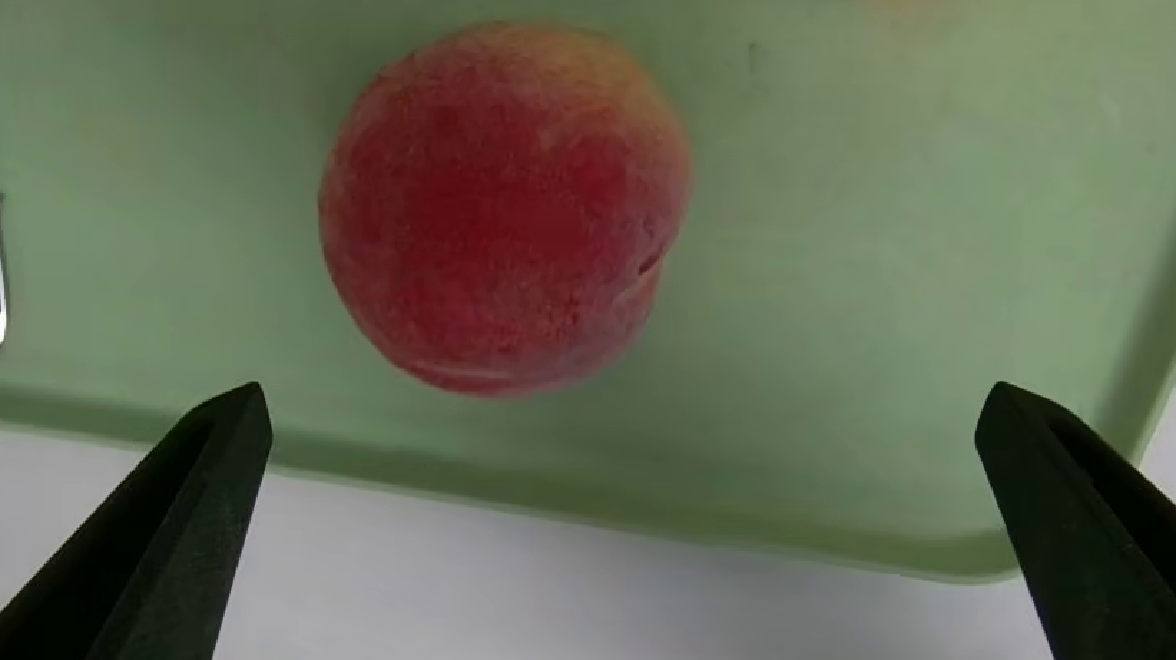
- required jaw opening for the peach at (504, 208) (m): 0.06
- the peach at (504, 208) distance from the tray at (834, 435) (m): 0.12
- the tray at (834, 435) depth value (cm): 24
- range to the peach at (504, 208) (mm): 152
